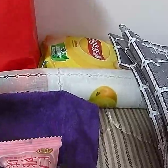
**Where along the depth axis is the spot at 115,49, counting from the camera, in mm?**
322 mm

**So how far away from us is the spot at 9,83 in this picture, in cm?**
19.7 cm

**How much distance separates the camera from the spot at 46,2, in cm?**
28.8 cm

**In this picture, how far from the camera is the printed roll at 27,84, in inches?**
8.0 in

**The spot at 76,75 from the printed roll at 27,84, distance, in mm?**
65 mm

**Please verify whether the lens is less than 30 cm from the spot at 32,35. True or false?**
true

